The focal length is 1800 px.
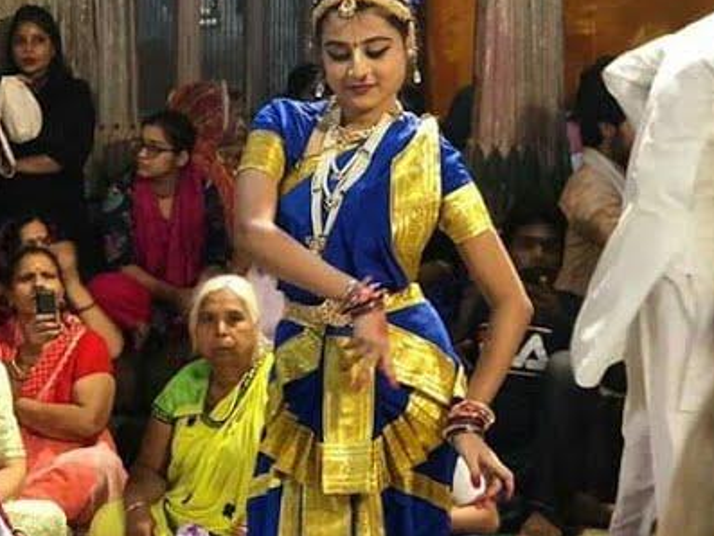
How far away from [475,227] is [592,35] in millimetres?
833

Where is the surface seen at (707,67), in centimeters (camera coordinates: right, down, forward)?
(65, -37, 337)

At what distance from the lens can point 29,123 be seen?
363cm

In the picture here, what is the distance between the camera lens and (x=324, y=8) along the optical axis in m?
2.96

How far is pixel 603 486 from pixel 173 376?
88 centimetres

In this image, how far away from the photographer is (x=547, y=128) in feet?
11.8

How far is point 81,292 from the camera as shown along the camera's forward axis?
3646mm

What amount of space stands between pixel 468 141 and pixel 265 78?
1.36 feet

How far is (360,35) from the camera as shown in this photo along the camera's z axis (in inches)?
116

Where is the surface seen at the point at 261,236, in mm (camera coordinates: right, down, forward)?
(-153, -51, 2887)

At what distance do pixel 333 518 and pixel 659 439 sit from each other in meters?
0.86

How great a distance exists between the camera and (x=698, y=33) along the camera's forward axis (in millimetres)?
3421

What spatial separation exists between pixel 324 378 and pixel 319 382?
1cm

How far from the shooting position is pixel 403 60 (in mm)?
2965

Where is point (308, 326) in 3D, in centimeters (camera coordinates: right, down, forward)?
(-8, 9, 286)

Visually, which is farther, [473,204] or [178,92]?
[178,92]

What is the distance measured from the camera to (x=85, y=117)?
11.8 ft

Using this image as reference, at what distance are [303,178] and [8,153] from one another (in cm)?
98

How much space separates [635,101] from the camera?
138 inches

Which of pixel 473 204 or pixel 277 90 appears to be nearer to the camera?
pixel 473 204

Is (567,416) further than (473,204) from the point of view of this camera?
Yes
